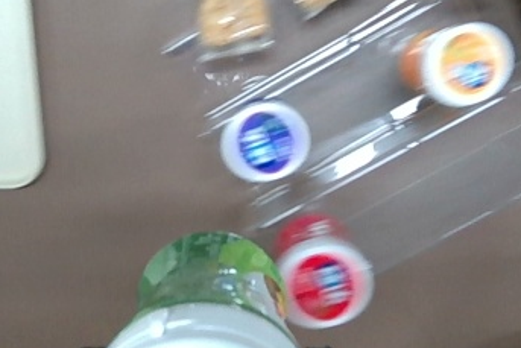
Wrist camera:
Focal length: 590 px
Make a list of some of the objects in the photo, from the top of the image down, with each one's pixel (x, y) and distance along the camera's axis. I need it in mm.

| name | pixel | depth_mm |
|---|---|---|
| orange white gum bottle | [468, 64] | 395 |
| orange white gum bottle | [328, 281] | 363 |

